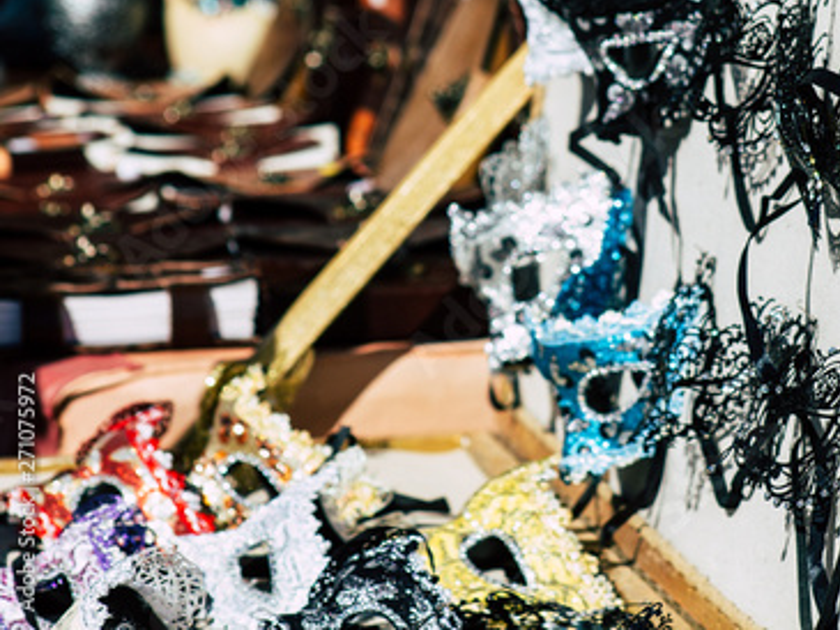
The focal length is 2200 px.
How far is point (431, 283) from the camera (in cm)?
146.4
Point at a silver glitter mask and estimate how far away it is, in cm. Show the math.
Pixel: (530, 256)
Endpoints: (489, 357), (594, 173)
Apparent size = √((594 − 489)² + (357 − 173)²) = 212 px
Physical size ≈ 12.0 cm
Distance from the camera = focal length × physical size ÷ apparent size = 2200 × 12.0 ÷ 212 = 124.5 cm
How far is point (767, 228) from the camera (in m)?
1.089
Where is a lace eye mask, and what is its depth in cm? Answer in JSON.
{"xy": [636, 31], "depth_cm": 116.9}
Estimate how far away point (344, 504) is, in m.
1.205
